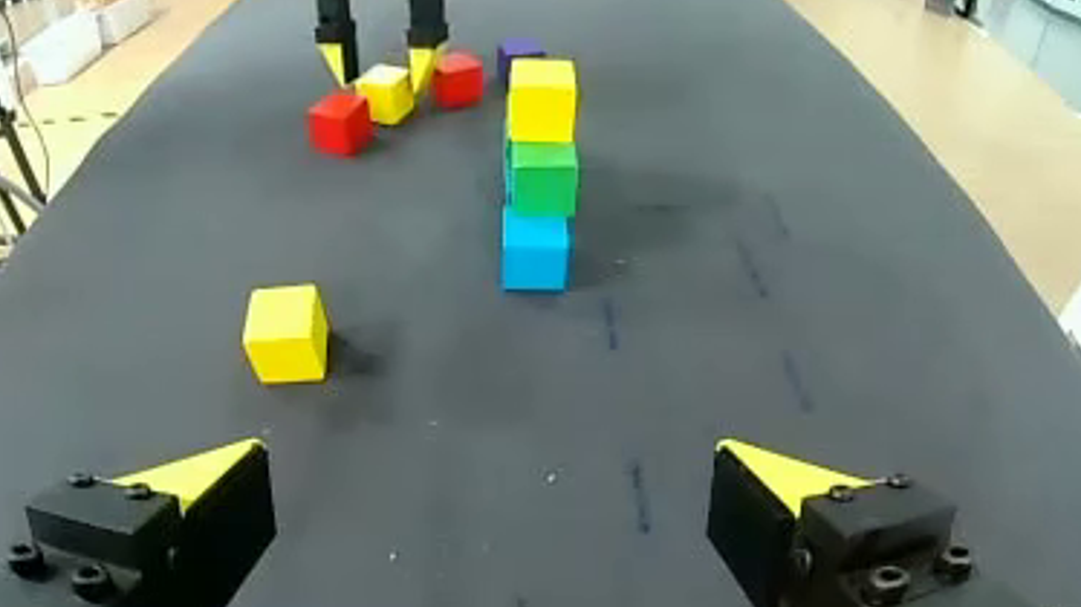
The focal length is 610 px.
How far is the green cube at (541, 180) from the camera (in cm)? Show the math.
True size ≈ 3.4 cm
Edges: (541, 143), (541, 215)
Size in the image = 215 - 143 = 72 px
Distance from the camera = focal length × true size / size in the image = 610 × 3.4 / 72 = 28.8 cm
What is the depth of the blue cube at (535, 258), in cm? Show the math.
True size ≈ 3.5 cm
Edges: (534, 289), (538, 216)
Size in the image = √((538 - 534)² + (289 - 216)²) = 73 px
Distance from the camera = focal length × true size / size in the image = 610 × 3.5 / 73 = 29.2 cm
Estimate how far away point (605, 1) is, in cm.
62.7
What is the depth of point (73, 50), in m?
2.411
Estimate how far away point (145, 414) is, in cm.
23.3
